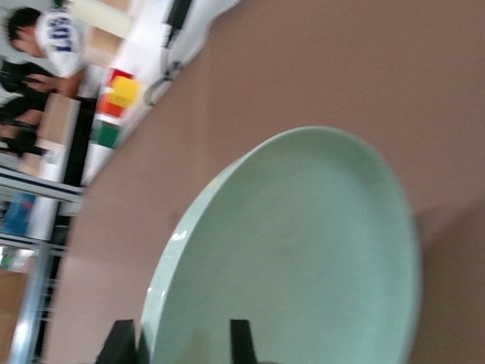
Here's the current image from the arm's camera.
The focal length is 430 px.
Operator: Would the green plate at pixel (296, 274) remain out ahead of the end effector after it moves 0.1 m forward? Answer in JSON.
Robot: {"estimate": false}
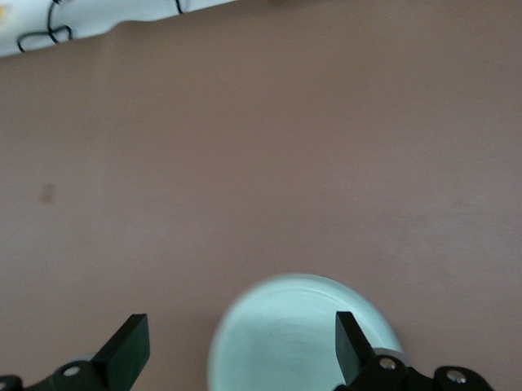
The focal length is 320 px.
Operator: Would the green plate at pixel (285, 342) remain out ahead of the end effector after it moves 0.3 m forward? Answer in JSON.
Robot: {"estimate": false}
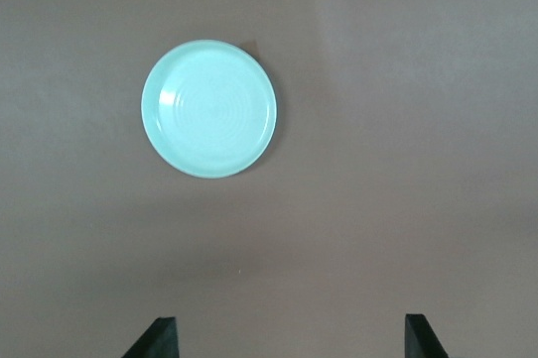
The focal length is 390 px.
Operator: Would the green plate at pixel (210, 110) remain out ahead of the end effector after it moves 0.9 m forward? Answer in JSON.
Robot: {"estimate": false}
